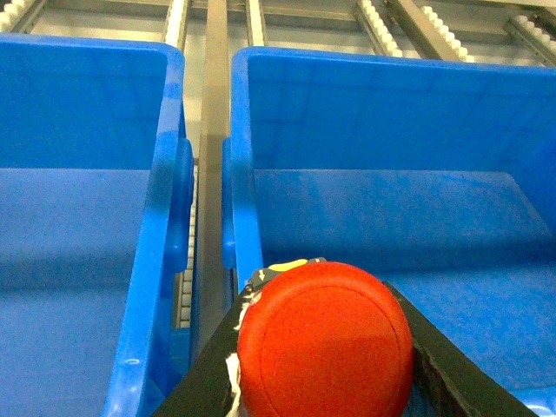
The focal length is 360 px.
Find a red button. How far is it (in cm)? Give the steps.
Position in the image: (323, 343)
Edges: (238, 339), (412, 339)
Apparent size = 412 - 238 = 174 px
True size ≈ 3.4 cm
Depth = focal length · true size / apparent size = 360 · 3.4 / 174 = 7.0 cm
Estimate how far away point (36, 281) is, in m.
0.334
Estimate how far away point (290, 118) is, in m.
0.385
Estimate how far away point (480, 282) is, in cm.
40.5
